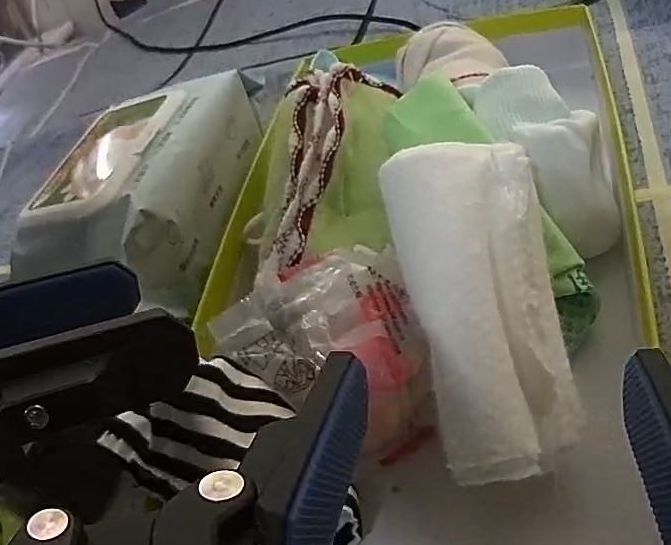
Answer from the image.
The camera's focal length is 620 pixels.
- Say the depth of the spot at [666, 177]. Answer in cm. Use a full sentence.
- The spot at [666, 177] appears at a camera distance of 21.5 cm.
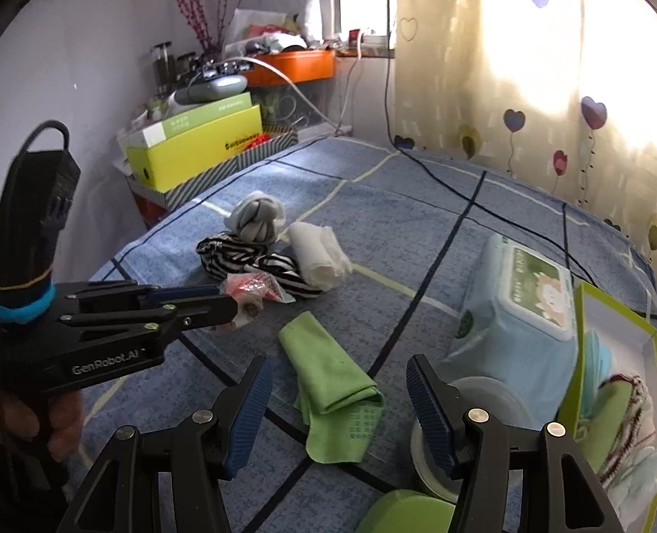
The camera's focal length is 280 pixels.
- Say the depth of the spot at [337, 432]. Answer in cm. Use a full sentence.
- The spot at [337, 432] appears at a camera distance of 15.6 cm.
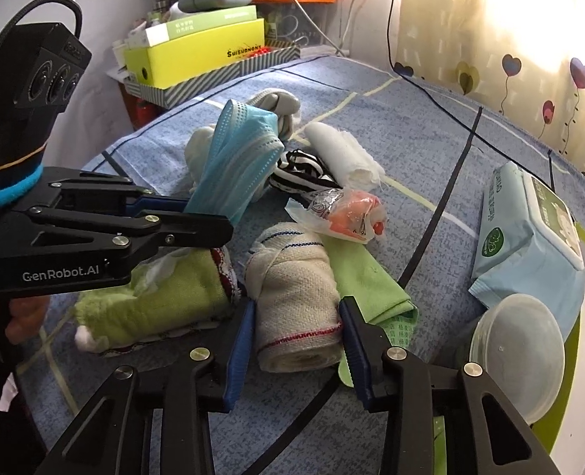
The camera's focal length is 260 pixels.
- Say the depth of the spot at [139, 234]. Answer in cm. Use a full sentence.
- The spot at [139, 234] appears at a camera distance of 10.0 cm.
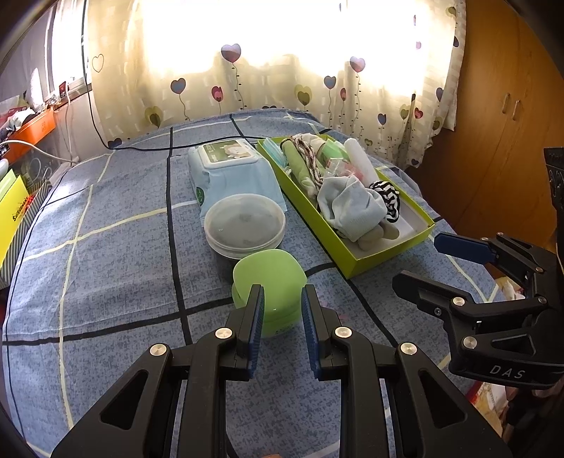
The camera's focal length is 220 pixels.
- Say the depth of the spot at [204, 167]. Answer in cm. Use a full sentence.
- The spot at [204, 167] appears at a camera distance of 22.0 cm.
